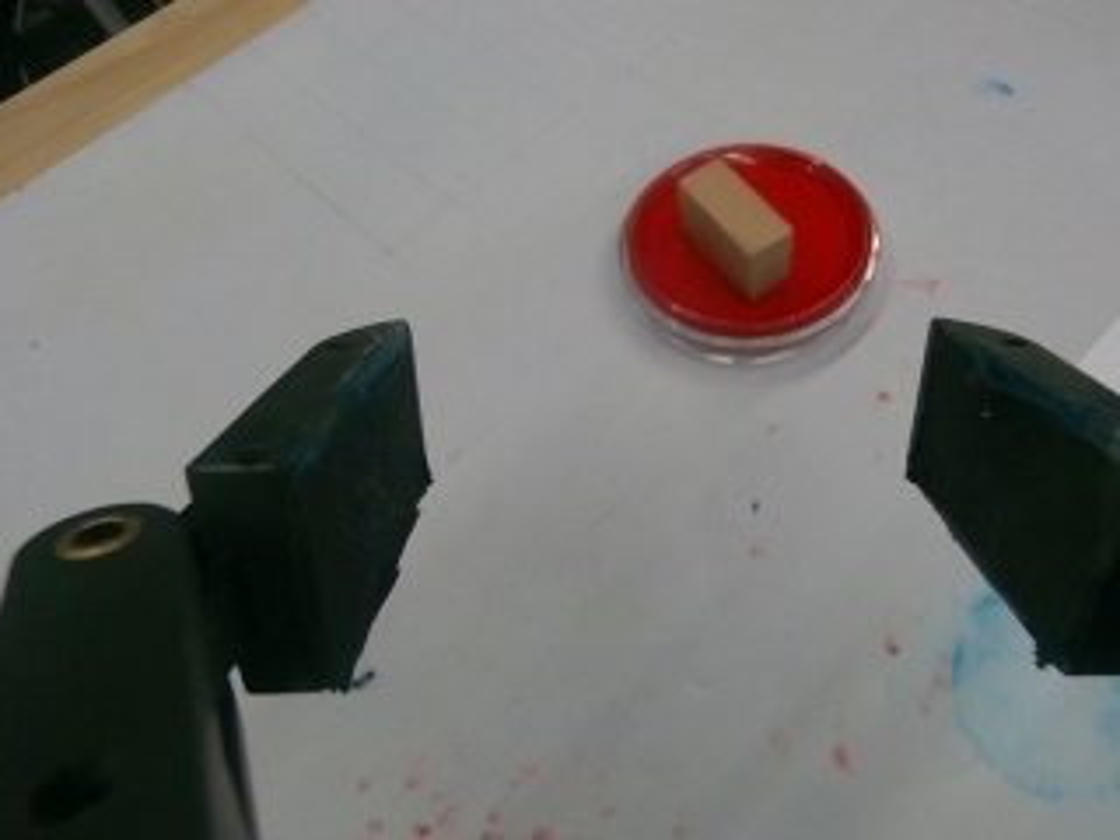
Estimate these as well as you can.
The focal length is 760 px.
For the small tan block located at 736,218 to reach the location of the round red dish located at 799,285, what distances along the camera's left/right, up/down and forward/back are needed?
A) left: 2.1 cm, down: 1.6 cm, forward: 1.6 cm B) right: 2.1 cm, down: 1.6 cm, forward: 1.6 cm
B

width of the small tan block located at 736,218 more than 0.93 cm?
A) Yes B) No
A

